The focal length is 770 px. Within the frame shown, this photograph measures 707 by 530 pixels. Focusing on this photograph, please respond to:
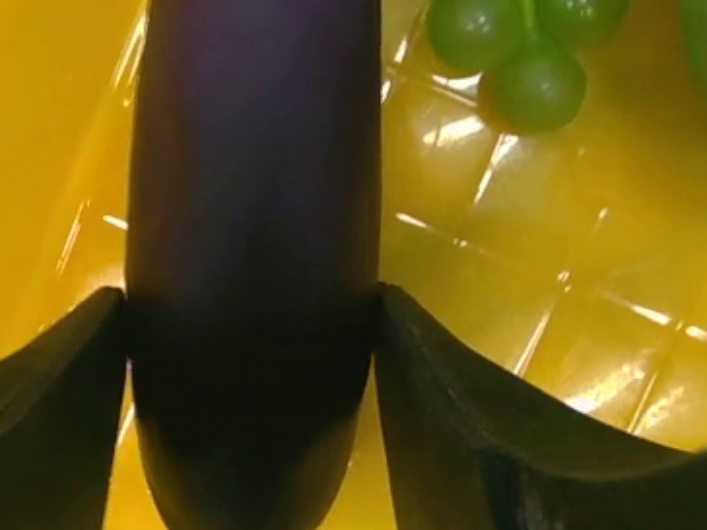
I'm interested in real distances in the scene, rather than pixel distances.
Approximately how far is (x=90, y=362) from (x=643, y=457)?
7.1 cm

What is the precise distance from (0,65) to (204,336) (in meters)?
0.058

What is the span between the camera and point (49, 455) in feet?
0.278

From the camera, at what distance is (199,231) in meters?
0.111

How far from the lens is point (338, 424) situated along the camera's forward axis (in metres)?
0.129

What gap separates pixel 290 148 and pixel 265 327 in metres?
0.027

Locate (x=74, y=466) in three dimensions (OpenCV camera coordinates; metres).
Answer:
(-0.035, 0.025, 0.094)

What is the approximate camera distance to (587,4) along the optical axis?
0.474 ft

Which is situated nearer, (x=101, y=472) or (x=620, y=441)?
(x=620, y=441)

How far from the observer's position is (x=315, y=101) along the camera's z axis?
10.8 cm

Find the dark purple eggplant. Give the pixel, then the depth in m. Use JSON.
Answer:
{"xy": [259, 103], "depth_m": 0.106}

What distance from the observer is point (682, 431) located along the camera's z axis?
176 mm

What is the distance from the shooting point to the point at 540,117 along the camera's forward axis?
15.2 cm

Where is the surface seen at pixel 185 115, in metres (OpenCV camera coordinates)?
(-0.024, -0.022, 0.108)

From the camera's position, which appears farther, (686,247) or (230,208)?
(686,247)

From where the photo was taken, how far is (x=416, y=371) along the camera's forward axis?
0.332 feet

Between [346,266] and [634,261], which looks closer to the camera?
[346,266]

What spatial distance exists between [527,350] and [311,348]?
7.1 centimetres
